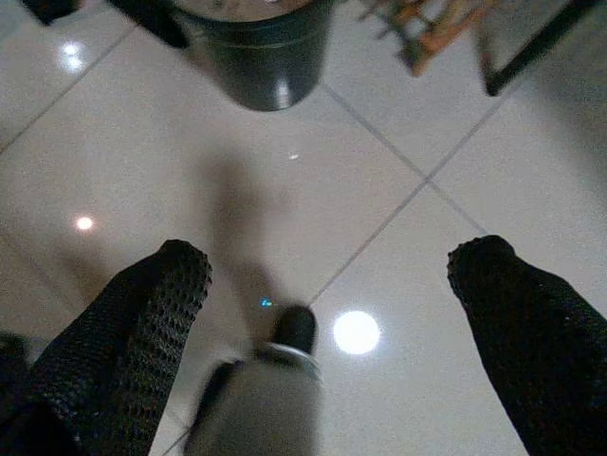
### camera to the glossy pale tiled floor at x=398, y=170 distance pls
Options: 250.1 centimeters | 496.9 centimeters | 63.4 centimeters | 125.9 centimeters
63.4 centimeters

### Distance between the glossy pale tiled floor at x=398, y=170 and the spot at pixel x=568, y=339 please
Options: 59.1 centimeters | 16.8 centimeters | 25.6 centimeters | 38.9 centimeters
59.1 centimeters

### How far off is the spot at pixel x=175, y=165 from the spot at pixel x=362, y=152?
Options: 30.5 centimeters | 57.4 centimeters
30.5 centimeters

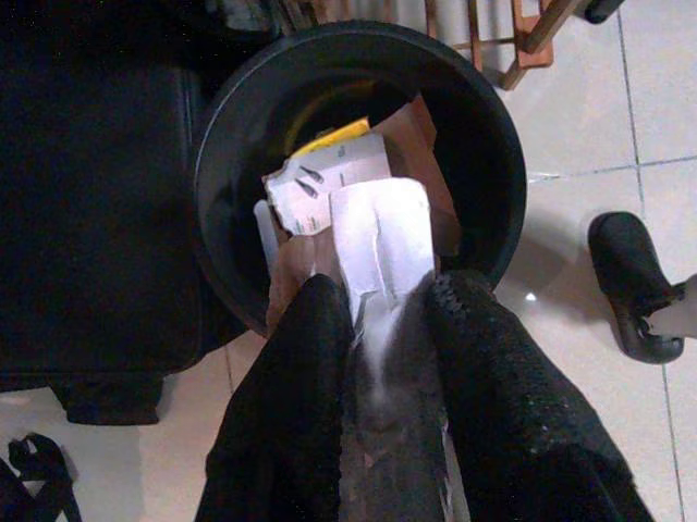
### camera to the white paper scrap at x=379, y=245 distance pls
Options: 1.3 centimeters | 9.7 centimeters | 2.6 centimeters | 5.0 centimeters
9.7 centimeters

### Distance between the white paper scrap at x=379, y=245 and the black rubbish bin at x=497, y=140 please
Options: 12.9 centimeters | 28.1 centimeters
28.1 centimeters

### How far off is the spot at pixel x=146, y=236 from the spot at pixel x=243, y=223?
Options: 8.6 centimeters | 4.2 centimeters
8.6 centimeters

